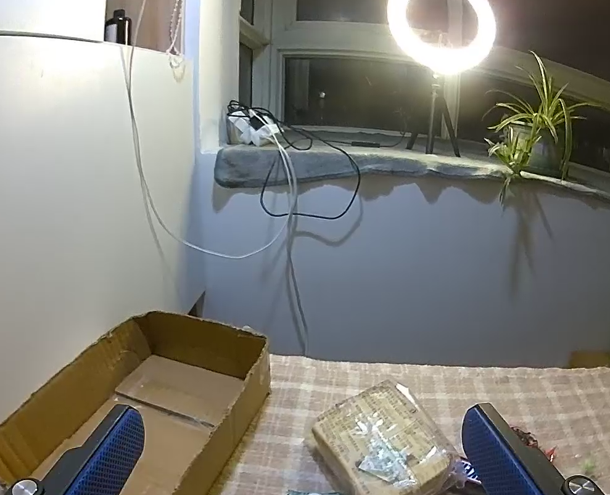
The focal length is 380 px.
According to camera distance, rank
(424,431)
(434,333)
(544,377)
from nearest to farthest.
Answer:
(424,431)
(544,377)
(434,333)

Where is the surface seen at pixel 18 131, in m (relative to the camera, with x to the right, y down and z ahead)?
(-0.276, -0.124, 0.281)

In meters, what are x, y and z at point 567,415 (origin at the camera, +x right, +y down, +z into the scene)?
(0.294, 0.175, 0.316)

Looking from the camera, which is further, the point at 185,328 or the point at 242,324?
the point at 242,324

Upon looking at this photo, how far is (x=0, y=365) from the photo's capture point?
0.261 meters

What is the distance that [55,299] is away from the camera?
358 mm

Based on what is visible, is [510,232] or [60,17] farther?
[510,232]

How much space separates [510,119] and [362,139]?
685 mm

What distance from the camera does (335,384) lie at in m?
0.383

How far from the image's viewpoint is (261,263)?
2.700 ft

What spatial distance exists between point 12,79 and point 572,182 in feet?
3.211

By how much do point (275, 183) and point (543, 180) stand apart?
22.43 inches

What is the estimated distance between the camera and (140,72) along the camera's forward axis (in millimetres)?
499

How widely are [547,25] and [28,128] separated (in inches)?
70.76

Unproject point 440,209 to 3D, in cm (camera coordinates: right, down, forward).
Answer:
(27.7, -8.3, 74.3)

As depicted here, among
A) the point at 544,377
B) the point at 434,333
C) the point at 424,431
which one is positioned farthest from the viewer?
the point at 434,333

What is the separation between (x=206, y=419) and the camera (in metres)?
0.322

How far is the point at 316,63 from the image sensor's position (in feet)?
4.555

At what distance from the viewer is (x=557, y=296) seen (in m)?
0.766

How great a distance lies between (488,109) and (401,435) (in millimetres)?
1446

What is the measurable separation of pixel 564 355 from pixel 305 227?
76.2cm

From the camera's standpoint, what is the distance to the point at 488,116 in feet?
4.383

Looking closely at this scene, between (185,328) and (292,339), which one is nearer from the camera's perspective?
(185,328)
